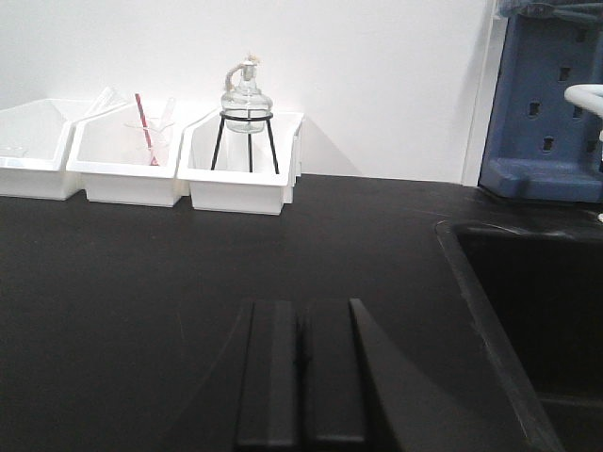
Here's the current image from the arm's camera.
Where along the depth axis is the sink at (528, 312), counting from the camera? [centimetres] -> 70.7cm.
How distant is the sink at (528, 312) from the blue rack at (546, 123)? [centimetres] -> 33.3cm.
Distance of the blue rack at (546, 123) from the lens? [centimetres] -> 81.6cm.
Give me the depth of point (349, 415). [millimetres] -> 80mm.
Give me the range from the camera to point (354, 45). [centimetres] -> 79.6cm.
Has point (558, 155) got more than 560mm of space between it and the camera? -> Yes.
